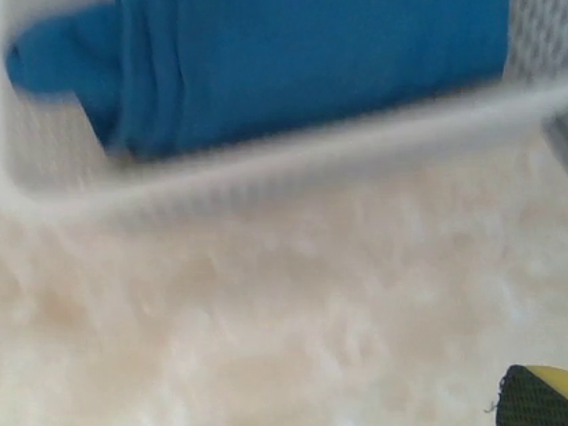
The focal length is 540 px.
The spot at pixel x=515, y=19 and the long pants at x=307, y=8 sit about 16.5 cm from each other.
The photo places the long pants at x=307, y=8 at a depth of 29.8 cm.
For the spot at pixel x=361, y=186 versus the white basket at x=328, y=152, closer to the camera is the white basket at x=328, y=152.
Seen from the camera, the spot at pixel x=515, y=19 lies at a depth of 37.5 cm.
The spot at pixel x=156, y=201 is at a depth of 24.3 cm.
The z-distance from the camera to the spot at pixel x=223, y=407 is 29.1 cm.
